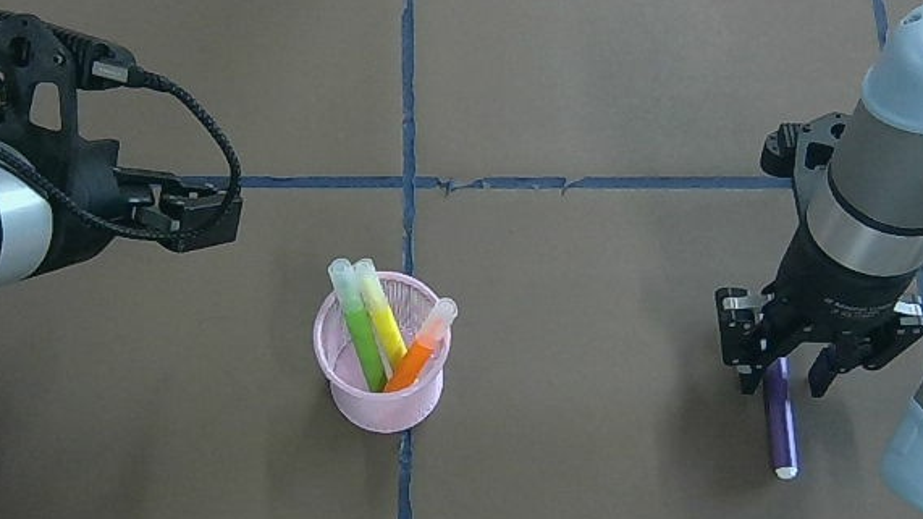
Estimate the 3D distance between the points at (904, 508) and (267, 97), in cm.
58.2
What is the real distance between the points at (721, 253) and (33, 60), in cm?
53.8
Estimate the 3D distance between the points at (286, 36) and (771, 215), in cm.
42.2
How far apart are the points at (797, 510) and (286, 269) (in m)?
0.417
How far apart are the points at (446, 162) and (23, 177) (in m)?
0.414
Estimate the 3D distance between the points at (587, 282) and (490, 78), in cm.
19.6
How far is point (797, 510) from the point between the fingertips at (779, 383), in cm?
9.2
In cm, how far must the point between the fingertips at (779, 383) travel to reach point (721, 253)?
11.5
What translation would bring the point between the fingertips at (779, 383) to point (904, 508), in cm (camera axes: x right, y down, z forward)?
8.3, 8.8, -2.1
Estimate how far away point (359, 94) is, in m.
0.930
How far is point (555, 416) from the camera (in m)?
0.828
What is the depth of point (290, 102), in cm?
92.8
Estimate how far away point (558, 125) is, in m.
0.923
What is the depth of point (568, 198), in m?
0.893
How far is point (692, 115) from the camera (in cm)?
92.7
